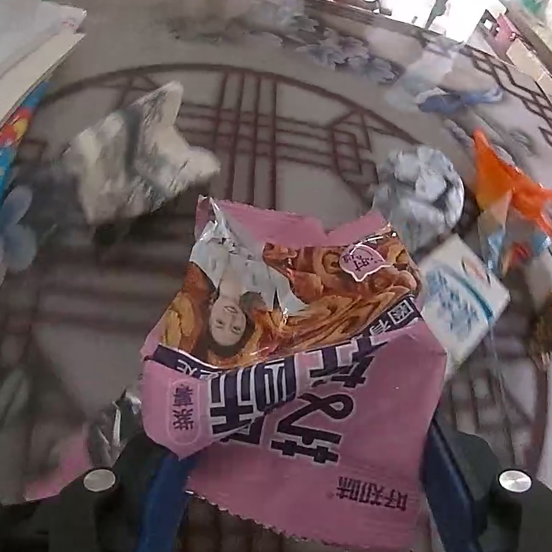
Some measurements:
Suppose the blue-and-white carton at (462, 302) gets flicked horizontally so it crosses the whole picture before leaving. Does it go right or left?

Left.

When the blue-and-white carton at (462, 302) is dragged toward the photo's centre, which side of it trails, left or right?

Right.

